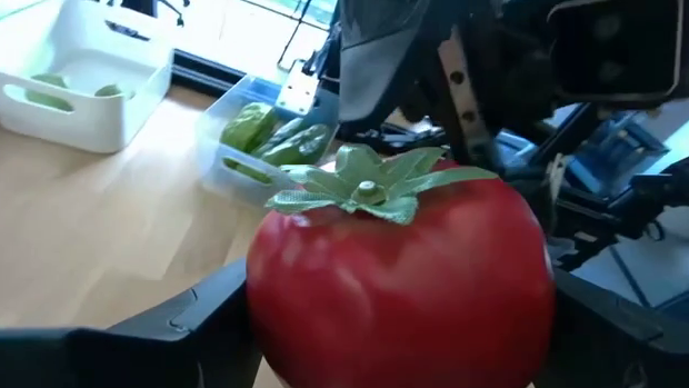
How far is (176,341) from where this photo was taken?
57 millimetres

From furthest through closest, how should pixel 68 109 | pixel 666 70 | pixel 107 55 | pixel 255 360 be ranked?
pixel 107 55 > pixel 68 109 > pixel 666 70 > pixel 255 360

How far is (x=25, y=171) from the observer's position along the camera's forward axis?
0.36 meters

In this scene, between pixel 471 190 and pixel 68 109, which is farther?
pixel 68 109

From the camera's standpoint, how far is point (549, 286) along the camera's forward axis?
72mm

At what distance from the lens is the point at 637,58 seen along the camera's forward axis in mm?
135

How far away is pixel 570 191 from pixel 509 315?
0.76 meters

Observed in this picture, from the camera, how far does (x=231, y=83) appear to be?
0.57 metres

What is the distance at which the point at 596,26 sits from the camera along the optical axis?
13.8cm

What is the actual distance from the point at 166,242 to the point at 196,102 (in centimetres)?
24.9

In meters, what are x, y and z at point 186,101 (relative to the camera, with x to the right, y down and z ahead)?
(-0.227, -0.132, 0.518)

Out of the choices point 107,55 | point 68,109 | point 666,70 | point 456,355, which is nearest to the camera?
point 456,355

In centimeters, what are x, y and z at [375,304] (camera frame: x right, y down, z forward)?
(0.5, 2.0, 6.4)

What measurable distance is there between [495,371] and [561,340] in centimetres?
1.6

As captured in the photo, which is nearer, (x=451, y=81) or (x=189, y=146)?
(x=451, y=81)

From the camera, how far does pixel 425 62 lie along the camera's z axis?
0.11 meters

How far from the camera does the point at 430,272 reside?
0.212 ft

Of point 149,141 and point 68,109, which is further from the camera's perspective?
point 149,141

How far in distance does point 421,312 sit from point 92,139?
0.44 m

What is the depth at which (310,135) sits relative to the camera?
1.500 feet

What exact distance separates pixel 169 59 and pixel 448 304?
52.7 centimetres

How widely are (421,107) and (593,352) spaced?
5.35 inches

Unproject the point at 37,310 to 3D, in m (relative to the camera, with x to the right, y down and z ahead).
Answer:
(-0.242, 0.092, 0.281)
